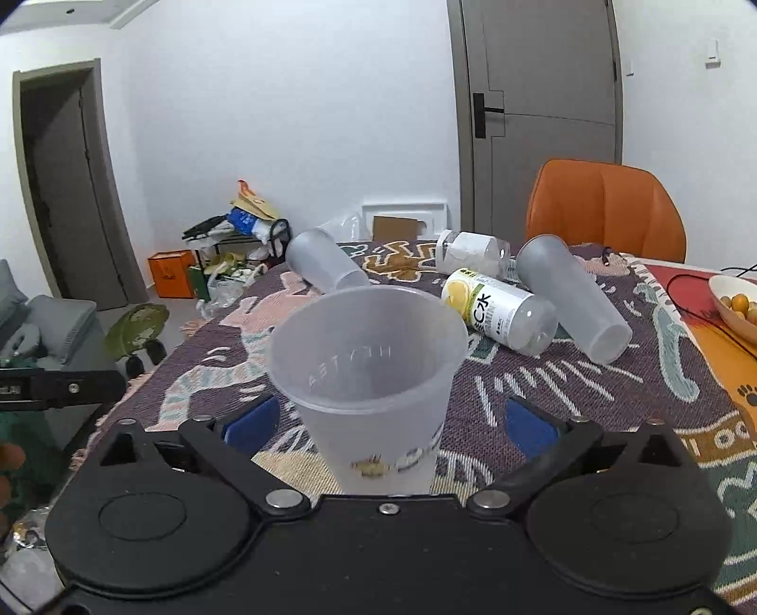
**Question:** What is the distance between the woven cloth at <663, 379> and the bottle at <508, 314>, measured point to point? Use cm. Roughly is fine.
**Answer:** 19 cm.

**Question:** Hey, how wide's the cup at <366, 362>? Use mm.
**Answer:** 77 mm.

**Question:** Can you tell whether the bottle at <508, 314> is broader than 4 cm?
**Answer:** Yes.

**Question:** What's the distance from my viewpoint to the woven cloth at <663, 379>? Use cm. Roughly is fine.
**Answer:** 29 cm.

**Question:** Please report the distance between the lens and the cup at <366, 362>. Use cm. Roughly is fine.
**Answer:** 19 cm.

